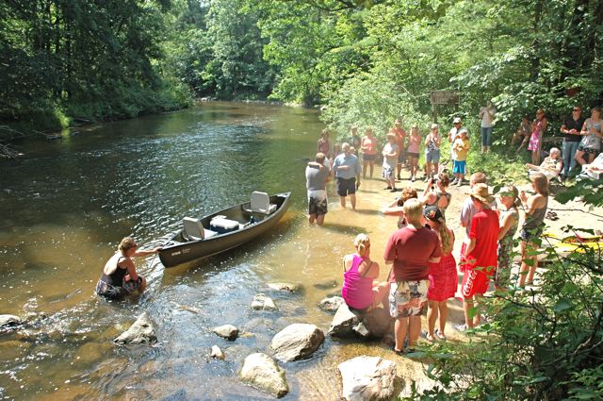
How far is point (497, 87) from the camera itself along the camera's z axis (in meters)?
13.7

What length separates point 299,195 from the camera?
13.4 m

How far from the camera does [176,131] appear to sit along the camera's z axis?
26.6 m

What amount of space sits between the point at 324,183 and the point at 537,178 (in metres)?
5.25

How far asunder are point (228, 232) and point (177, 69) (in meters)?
52.2

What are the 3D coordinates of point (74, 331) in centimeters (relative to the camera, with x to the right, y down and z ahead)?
(-319, 185, 645)

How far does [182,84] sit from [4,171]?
99.8 feet

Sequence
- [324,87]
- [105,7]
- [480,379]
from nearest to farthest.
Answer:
[480,379]
[324,87]
[105,7]

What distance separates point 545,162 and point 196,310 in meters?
8.31

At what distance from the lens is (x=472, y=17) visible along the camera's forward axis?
13461mm

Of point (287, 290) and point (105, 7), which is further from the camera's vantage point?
point (105, 7)

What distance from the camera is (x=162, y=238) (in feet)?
33.2

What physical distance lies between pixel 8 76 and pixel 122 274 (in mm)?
18786

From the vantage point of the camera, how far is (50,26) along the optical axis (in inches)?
1025

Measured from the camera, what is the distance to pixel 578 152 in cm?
1016

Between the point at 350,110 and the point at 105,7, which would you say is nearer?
the point at 350,110

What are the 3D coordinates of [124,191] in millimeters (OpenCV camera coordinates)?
(-5433, -290, 14062)

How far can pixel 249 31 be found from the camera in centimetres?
5434

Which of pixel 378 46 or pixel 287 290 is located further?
pixel 378 46

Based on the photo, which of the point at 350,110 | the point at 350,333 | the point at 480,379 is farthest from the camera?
the point at 350,110

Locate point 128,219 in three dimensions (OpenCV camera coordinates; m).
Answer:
(-4.32, 0.47, 11.42)

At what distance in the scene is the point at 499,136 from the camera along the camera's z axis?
44.7ft

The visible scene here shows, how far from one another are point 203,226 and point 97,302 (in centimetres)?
288
